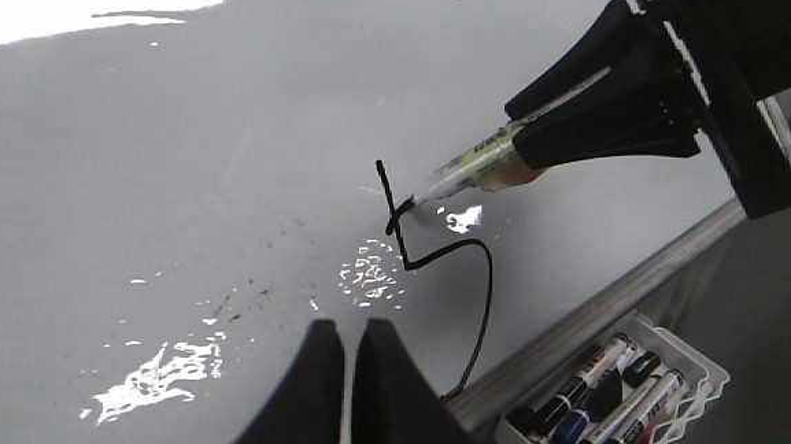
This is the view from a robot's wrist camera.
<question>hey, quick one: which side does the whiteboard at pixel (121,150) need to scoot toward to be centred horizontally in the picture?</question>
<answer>right</answer>
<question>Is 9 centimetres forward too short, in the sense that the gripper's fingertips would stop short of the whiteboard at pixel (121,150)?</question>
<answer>yes</answer>
